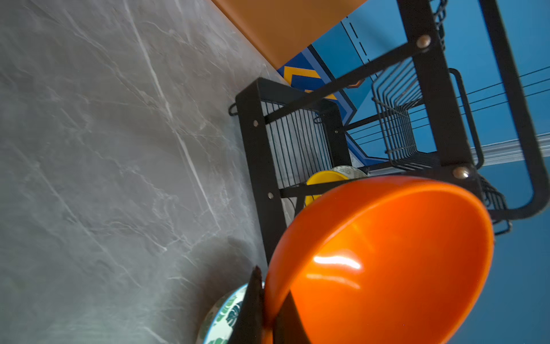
Now determine: the surface at 335,31 or the surface at 78,117, which is farther from the camera?
=> the surface at 335,31
Now determine: the orange bowl at 387,253 or the surface at 213,99, which is farther from the camera?
=> the surface at 213,99
Now determine: the surface at 408,256 or the surface at 214,279, which is farther from the camera?
=> the surface at 214,279
Now determine: the surface at 399,320 or the surface at 61,203, which is farther from the camera?
=> the surface at 61,203
Estimate the true distance between the surface at 335,31 and the orange bowl at 387,253. Answer in centimeters.
=> 39.5 centimeters
Tell me the distance between the surface at 78,117 and the surface at 399,320. Answer in centimeters.
=> 29.7 centimeters
